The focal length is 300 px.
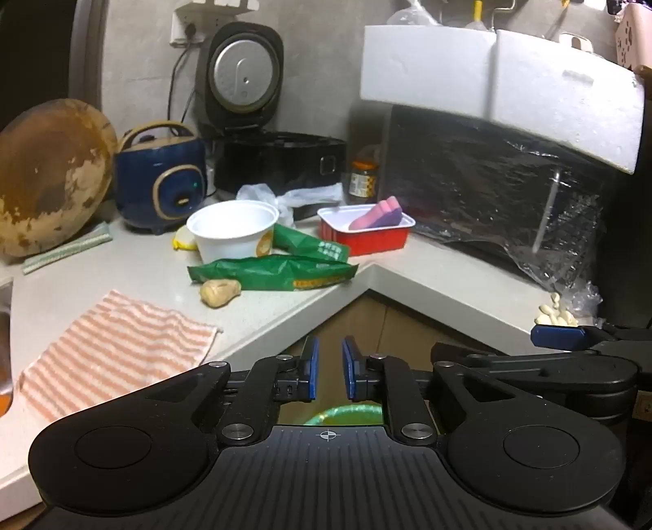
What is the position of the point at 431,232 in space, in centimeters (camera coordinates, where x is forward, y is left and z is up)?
(60.4, -21.2, 7.3)

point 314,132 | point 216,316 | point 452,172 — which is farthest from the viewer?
point 314,132

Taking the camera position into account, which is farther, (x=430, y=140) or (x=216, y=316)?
(x=430, y=140)

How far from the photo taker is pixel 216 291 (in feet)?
1.237

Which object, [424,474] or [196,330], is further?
[196,330]

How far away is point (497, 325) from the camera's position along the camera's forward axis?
1.373 ft

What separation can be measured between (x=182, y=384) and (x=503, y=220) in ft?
1.857

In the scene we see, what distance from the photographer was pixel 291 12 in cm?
71.4

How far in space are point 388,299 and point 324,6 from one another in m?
0.842

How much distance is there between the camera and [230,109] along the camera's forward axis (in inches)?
27.60

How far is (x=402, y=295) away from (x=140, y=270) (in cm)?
45.2

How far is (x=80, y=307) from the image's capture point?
35.1cm

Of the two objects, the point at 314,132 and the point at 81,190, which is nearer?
the point at 81,190

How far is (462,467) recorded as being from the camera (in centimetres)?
4.6

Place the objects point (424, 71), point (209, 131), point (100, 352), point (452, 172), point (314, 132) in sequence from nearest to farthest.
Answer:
point (100, 352), point (424, 71), point (452, 172), point (209, 131), point (314, 132)

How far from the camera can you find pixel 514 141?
1.361 ft

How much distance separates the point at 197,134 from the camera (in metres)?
0.747

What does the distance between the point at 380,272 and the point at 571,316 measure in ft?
1.173

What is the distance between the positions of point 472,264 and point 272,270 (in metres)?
0.386

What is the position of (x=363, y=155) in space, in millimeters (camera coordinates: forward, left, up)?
(805, -97, 312)

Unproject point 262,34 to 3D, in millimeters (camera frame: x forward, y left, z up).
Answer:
(641, 179, 639)

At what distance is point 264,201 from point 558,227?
54.7 cm

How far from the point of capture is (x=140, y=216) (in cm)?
52.3
